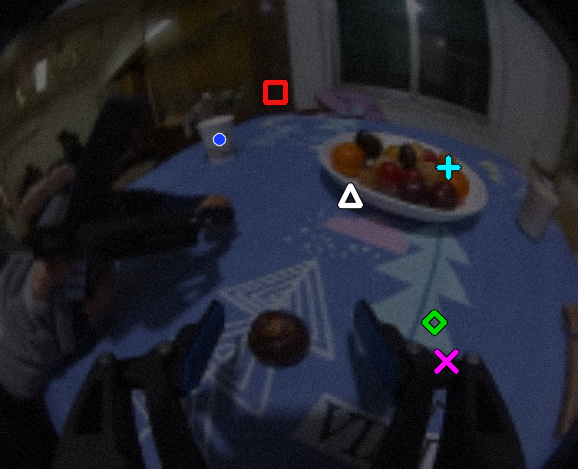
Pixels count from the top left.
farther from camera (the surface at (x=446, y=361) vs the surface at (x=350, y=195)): The surface at (x=350, y=195).
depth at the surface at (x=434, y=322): 142 millimeters.
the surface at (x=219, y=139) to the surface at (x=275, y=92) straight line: 1107 millimeters.
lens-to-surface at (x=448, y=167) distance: 272 millimeters.
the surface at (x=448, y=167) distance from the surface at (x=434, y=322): 264 millimeters.
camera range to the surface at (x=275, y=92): 1151 millimeters.
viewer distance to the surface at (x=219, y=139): 360 millimeters.
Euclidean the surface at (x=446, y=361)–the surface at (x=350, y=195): 237 millimeters.
